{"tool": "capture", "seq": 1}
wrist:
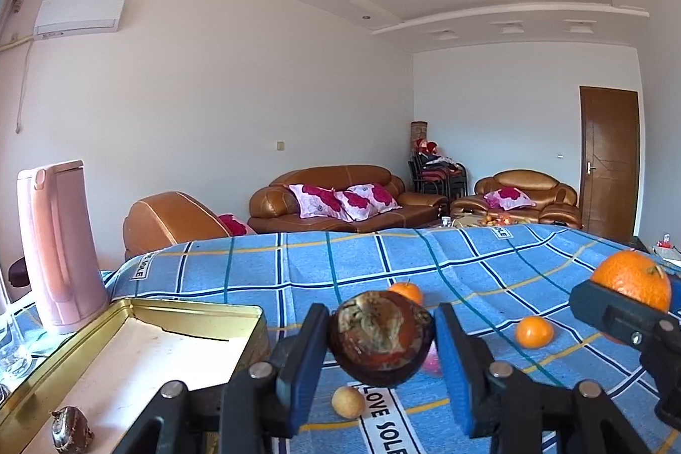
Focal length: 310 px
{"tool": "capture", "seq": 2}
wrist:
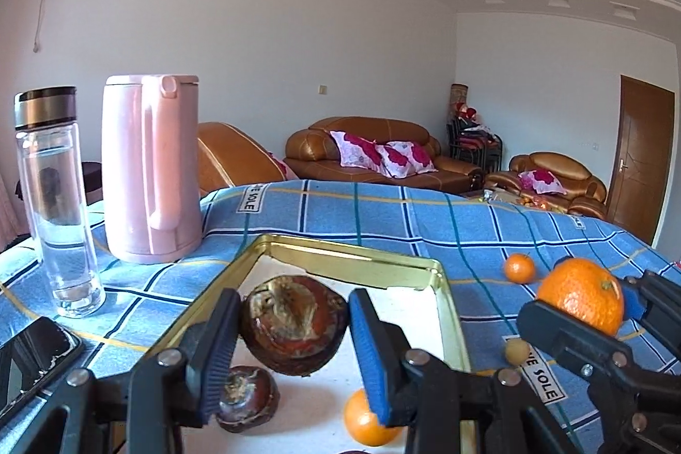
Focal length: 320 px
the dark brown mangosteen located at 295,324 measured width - 38 mm
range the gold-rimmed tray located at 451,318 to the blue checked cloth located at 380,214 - 249 mm
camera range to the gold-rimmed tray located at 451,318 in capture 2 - 225 mm
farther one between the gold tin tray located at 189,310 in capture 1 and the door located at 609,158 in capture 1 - the door
